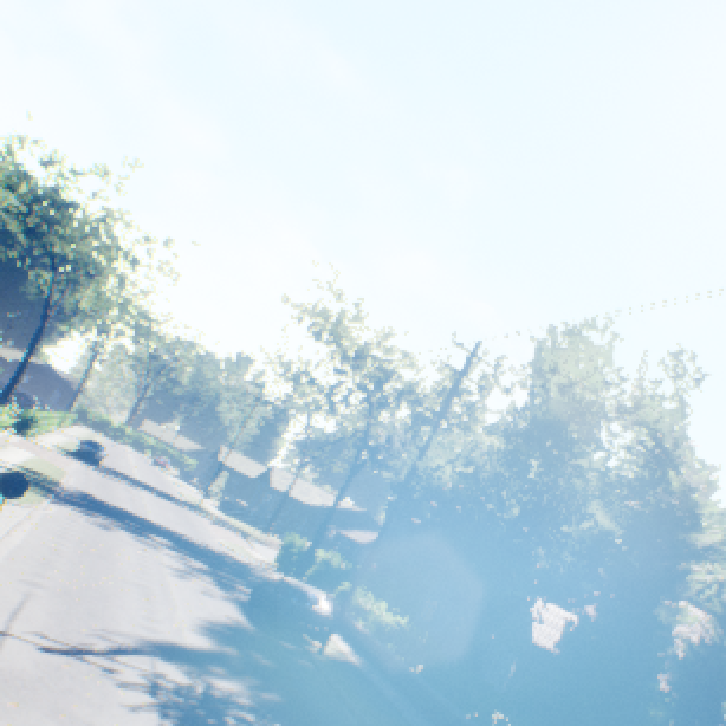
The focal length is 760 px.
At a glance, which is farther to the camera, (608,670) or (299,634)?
(299,634)

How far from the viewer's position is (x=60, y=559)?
22.6 meters

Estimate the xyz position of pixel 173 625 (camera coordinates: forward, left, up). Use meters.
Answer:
(20.41, 4.78, -7.01)

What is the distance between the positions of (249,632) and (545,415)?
459 inches

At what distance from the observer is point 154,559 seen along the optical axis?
30053 mm

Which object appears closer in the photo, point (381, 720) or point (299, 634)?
point (381, 720)

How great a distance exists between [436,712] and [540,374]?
12964 mm

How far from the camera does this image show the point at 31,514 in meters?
27.9

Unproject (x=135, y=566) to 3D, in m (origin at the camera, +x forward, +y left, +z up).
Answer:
(26.70, 7.33, -7.04)

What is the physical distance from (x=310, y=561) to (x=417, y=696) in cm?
2527

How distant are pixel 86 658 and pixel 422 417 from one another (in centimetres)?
3581

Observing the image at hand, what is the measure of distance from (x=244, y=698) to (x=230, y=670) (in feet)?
6.50

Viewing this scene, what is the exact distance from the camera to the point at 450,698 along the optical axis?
23688mm

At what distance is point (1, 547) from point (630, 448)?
66.0 ft

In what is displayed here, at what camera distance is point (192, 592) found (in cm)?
2654

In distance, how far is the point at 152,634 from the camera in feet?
60.6

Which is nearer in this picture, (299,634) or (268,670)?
(268,670)

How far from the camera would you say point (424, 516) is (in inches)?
1152

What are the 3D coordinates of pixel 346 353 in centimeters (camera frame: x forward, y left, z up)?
(5032, 61, 23)

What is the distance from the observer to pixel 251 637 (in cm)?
2330

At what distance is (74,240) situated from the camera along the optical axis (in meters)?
70.9
